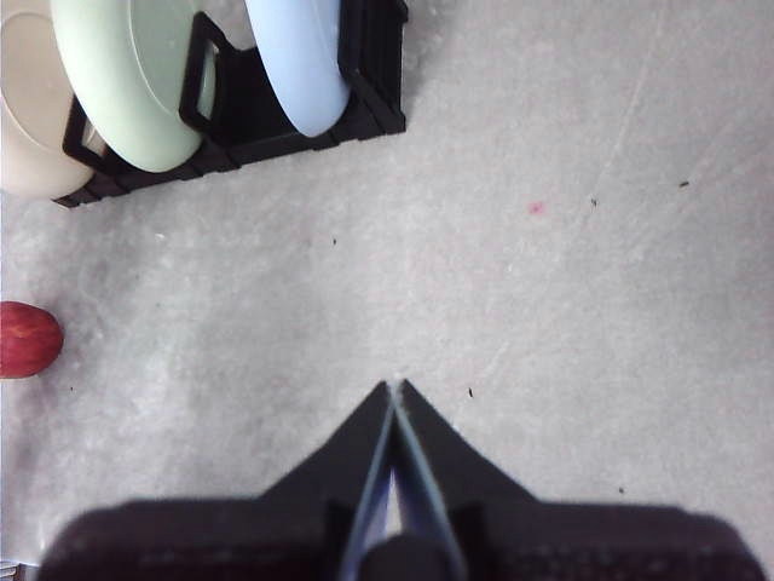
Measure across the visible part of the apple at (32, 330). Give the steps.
Actual size ≈ 6.5 cm
Edge pixels: (32, 305), (32, 375)
Apparent size = 375 − 305 = 70 px
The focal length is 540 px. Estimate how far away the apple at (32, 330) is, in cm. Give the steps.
Distance = focal length × actual size ÷ apparent size = 540 × 6.5 ÷ 70 = 50.1 cm
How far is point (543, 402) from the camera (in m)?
0.336
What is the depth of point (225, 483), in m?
0.416
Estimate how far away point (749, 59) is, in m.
0.338
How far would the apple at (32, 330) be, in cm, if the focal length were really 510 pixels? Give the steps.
Distance = focal length × actual size ÷ apparent size = 510 × 6.5 ÷ 70 = 47.4 cm
